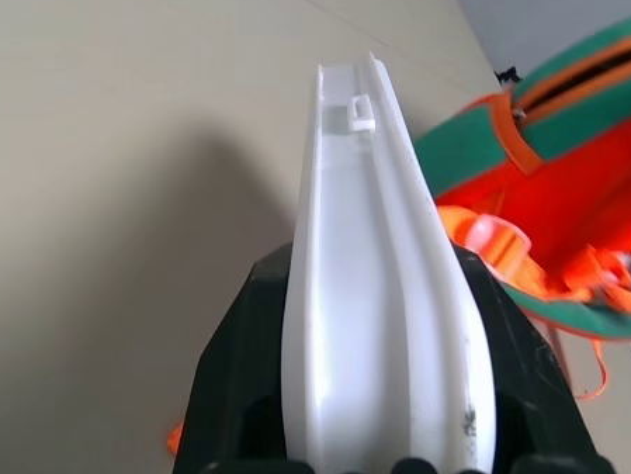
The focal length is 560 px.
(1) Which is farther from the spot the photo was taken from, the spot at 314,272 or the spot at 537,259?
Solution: the spot at 537,259
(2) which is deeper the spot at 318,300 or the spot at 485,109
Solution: the spot at 485,109
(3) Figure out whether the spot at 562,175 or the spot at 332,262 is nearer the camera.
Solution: the spot at 332,262
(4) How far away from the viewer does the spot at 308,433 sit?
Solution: 75 millimetres
